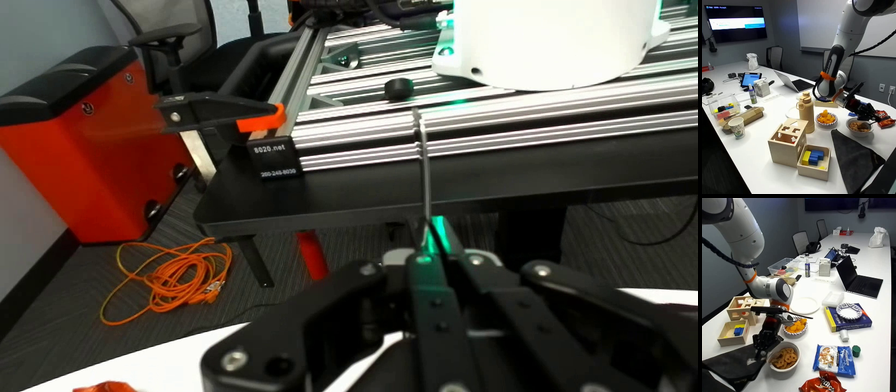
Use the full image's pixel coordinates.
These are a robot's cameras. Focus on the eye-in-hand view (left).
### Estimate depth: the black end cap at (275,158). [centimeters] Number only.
32.7

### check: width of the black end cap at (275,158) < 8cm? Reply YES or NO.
YES

